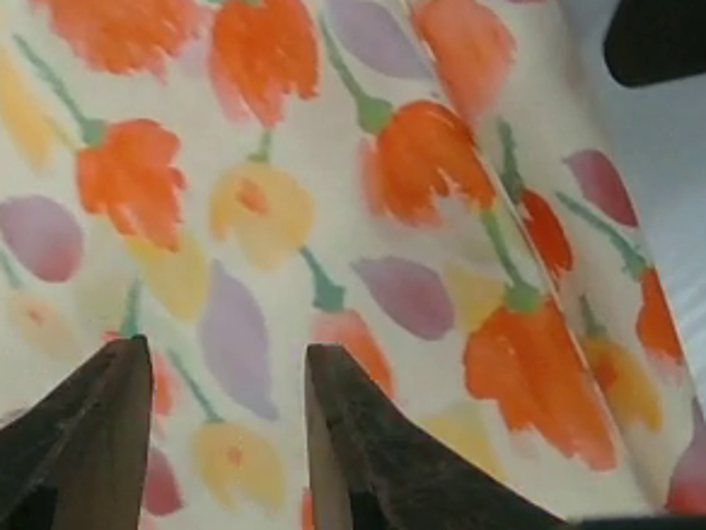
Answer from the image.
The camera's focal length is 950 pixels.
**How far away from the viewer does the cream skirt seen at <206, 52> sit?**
About 256 mm.

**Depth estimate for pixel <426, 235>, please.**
About 249 mm.

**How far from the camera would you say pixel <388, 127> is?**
About 245 mm.

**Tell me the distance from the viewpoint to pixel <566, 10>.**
About 266 mm.

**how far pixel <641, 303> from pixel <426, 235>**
About 59 mm.

